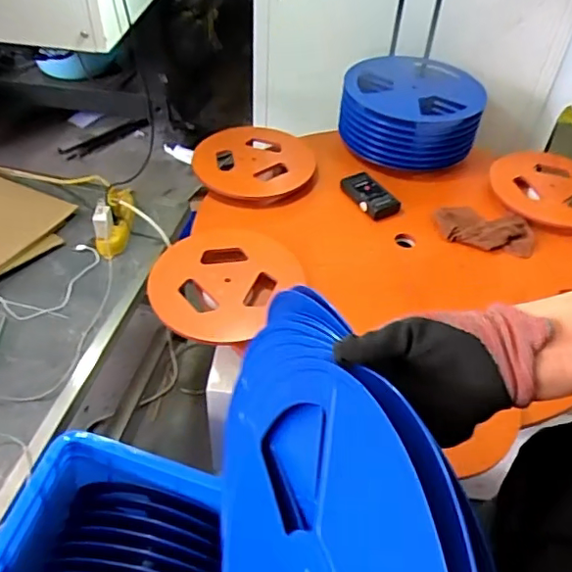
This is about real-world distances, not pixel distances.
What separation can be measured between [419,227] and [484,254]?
0.14m

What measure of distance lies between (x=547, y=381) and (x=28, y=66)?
2310mm

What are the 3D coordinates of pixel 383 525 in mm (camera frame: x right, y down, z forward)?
(52, 128, 299)

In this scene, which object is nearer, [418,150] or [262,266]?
[262,266]

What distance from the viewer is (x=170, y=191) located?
2.20 m

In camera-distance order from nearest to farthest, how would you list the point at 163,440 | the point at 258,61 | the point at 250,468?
1. the point at 250,468
2. the point at 163,440
3. the point at 258,61

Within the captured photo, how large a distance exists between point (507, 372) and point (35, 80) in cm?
234.2

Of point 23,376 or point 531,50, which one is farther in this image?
point 531,50

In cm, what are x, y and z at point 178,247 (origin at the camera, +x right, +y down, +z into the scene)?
(-20.5, -7.4, 107.1)

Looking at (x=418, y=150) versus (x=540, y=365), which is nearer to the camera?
(x=540, y=365)

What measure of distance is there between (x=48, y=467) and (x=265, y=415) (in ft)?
1.57

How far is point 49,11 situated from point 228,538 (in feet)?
3.03

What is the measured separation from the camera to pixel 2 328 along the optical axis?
1009 mm

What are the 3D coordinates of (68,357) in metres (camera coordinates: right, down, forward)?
(-0.380, 0.126, 0.978)

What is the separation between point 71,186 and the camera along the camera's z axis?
1.30 m

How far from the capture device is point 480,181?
1.29 meters

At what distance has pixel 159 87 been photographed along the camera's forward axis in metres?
2.14

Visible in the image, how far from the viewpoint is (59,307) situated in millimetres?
1051

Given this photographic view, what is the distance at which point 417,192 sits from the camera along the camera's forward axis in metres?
1.30

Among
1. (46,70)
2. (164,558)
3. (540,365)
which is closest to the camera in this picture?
(540,365)

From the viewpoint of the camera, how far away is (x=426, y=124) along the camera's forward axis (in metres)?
1.21

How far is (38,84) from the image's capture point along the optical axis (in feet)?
7.32

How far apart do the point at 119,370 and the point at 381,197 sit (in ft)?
2.70
